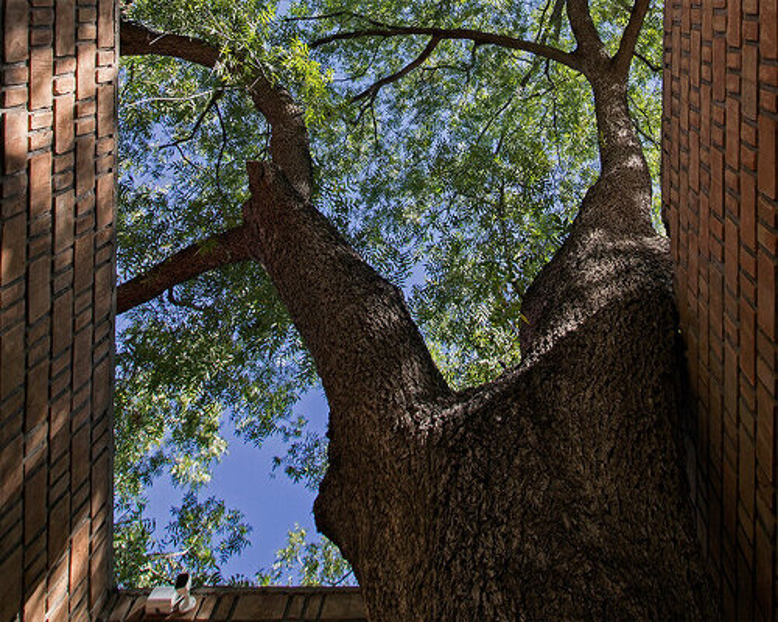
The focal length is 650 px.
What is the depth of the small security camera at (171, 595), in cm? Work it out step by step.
Edge pixels: (146, 599), (196, 599)
Real size ≈ 23.7 cm
Size in pixels = 196 - 146 = 50 px
Depth = focal length * real size / size in pixels = 650 * 23.7 / 50 = 308.1 cm
